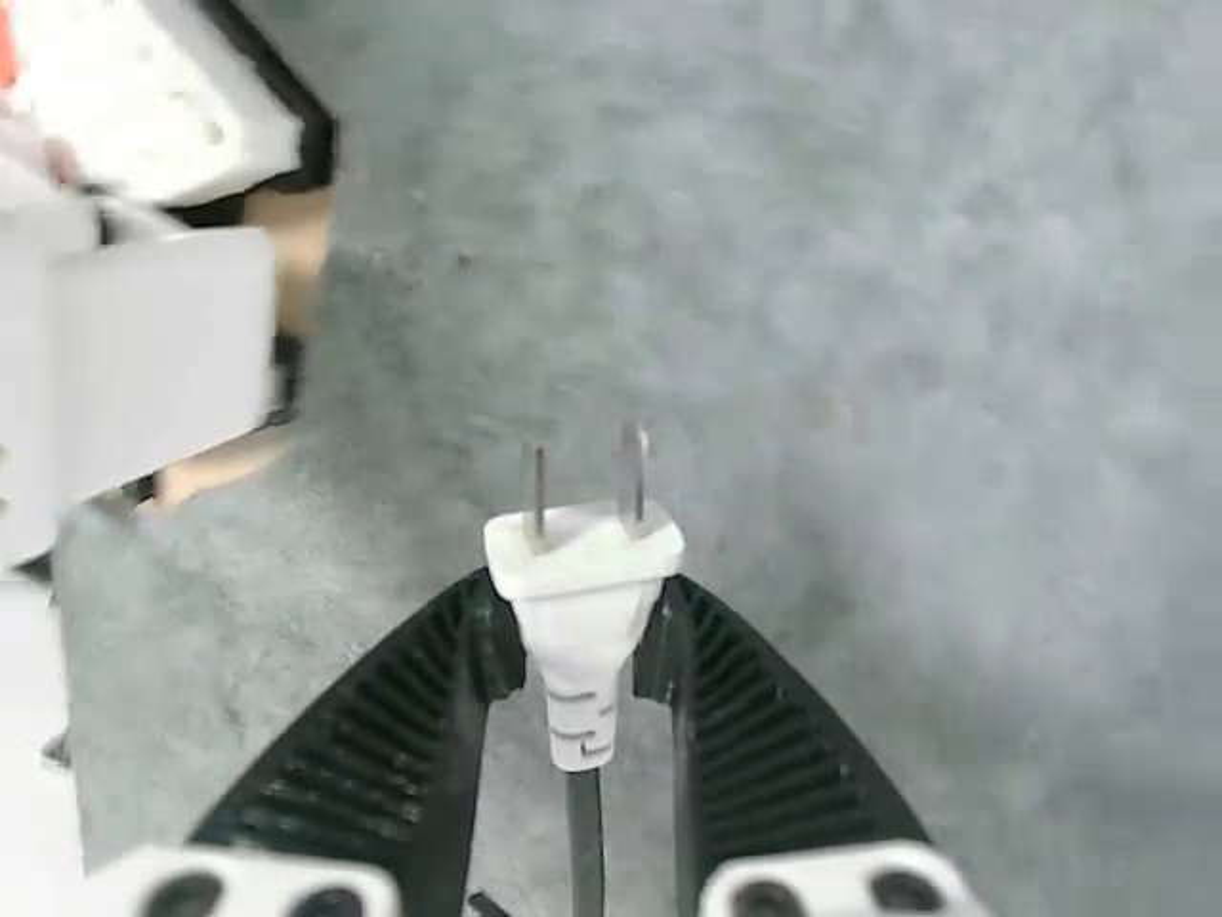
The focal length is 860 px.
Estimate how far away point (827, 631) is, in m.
0.179
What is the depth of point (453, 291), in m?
0.180
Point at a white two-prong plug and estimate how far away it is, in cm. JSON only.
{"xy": [579, 572], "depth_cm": 11.7}
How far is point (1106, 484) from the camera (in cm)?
15.0
